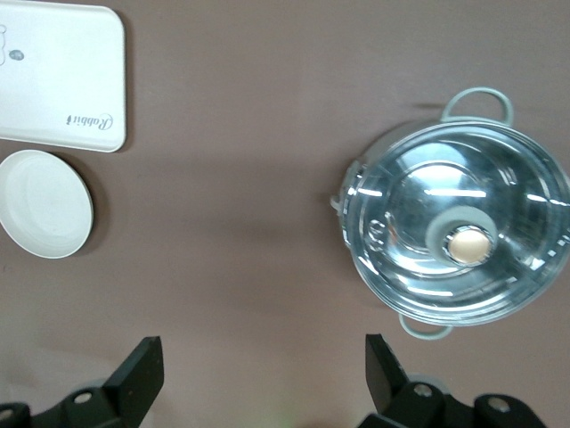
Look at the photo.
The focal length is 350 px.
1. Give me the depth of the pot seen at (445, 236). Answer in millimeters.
351 millimeters
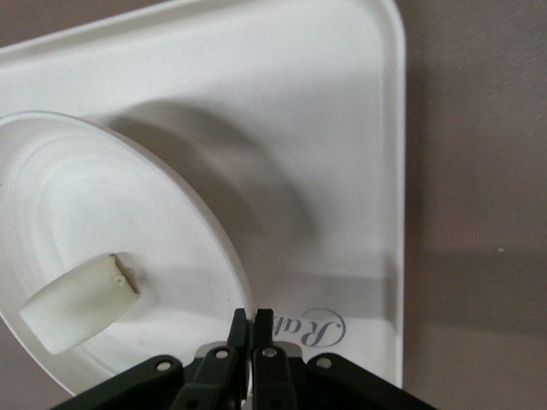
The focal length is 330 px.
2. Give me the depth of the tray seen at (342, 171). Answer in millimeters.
152 millimeters
